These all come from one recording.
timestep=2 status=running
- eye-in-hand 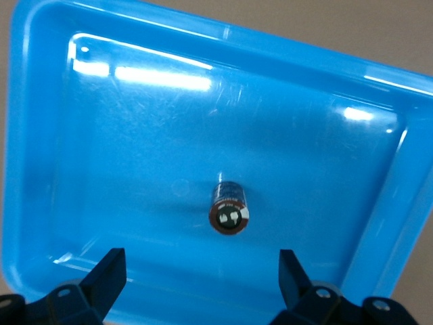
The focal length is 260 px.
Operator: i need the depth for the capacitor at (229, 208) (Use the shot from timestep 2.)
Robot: 0.194 m.
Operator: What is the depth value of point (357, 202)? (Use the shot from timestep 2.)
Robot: 0.232 m.
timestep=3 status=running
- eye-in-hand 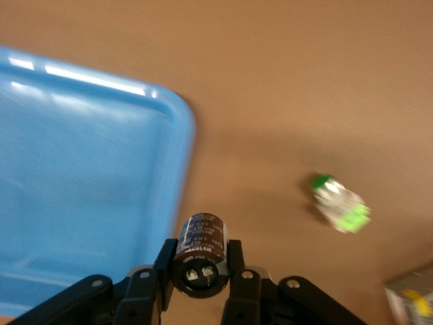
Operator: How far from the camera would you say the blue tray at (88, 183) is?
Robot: 0.279 m.
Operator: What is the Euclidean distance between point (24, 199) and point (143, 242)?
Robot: 0.134 m.
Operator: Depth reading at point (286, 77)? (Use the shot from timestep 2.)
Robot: 0.204 m.
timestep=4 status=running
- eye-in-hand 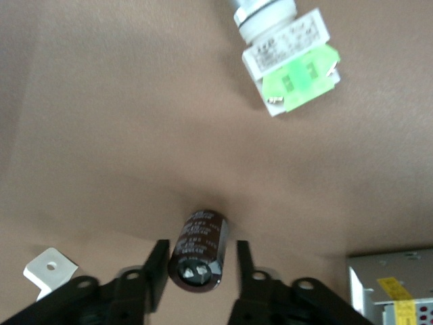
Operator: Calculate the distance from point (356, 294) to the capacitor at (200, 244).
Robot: 0.109 m.
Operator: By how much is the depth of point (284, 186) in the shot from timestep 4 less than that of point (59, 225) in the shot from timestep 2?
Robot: 0.082 m.
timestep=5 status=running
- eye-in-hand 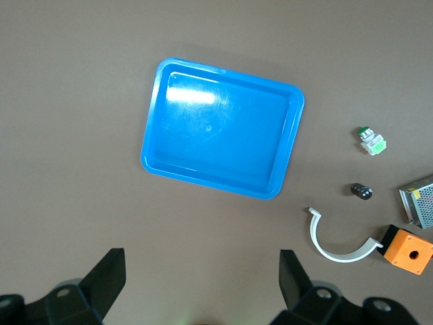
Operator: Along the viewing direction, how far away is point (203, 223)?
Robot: 0.657 m.
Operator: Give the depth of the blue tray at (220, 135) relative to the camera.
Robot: 0.618 m.
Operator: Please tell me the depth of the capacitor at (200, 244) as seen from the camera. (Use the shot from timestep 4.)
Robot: 0.138 m.
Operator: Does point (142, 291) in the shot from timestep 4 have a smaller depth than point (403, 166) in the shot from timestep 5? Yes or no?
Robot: Yes.
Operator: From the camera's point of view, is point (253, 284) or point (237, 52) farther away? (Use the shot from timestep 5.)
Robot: Point (253, 284).
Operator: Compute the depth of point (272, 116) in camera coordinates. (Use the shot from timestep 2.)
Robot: 0.217 m.
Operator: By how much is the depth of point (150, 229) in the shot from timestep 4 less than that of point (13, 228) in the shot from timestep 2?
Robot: 0.036 m.
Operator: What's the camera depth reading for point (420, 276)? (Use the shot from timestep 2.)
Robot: 0.250 m.
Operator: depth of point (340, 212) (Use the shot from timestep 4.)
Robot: 0.165 m.
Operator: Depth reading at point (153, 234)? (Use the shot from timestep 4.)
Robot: 0.182 m.
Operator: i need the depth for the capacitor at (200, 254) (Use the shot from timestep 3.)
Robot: 0.131 m.
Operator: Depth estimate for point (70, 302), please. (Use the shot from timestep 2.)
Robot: 0.098 m.
